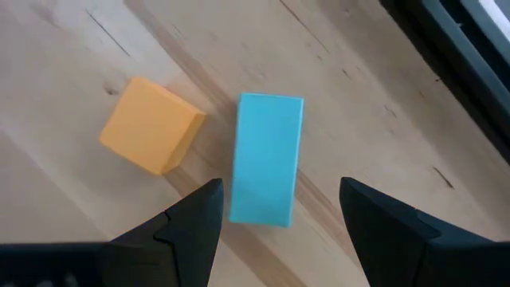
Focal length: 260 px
Operator: Considering the location of the teal block at [269, 112], what displacement along the camera's left/right, up/down and forward/back would the orange block at [154, 123] need to reach it? Measure in inches.
Robot: right by 2, up by 0, forward by 1
Operator: From this view, does the teal block at [269, 112] appear narrower than 2.3in?
Robot: Yes.
